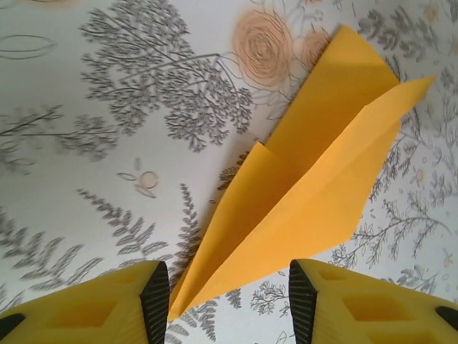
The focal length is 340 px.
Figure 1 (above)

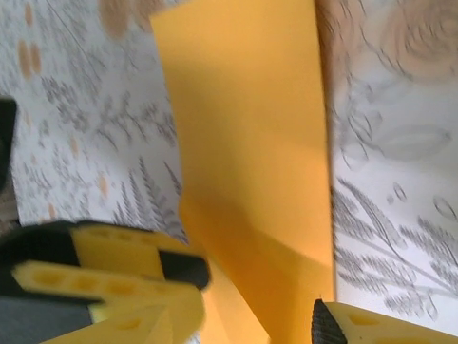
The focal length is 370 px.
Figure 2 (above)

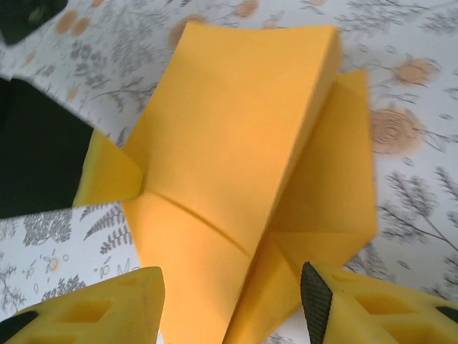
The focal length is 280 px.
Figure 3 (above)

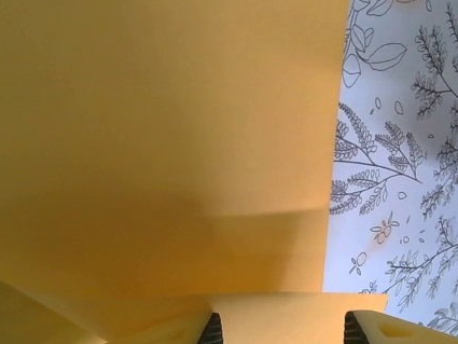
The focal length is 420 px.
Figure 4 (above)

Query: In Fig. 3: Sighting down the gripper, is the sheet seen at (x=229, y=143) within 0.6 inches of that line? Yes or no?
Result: No
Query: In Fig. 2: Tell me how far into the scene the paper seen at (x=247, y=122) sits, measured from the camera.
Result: Roughly 5.9 inches from the viewpoint.
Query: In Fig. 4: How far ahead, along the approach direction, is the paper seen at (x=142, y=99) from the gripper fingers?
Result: It's 0.6 inches.
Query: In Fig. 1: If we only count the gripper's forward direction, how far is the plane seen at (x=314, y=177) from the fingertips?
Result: 3.4 inches in the pointing direction.
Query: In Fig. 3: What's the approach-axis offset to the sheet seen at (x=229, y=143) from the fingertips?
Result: 2.5 inches in the pointing direction.
